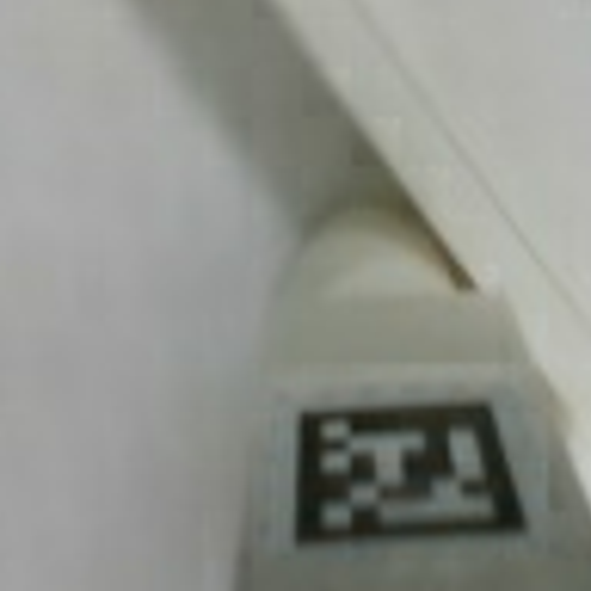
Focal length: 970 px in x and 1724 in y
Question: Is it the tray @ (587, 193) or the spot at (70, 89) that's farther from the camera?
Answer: the spot at (70, 89)

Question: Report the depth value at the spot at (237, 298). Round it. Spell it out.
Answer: six inches

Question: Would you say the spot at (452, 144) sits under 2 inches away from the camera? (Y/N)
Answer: N

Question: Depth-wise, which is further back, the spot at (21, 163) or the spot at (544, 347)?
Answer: the spot at (21, 163)

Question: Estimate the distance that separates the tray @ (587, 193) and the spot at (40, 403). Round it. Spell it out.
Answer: three inches

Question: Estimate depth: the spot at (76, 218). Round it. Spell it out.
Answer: six inches

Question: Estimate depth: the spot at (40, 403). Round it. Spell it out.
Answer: six inches

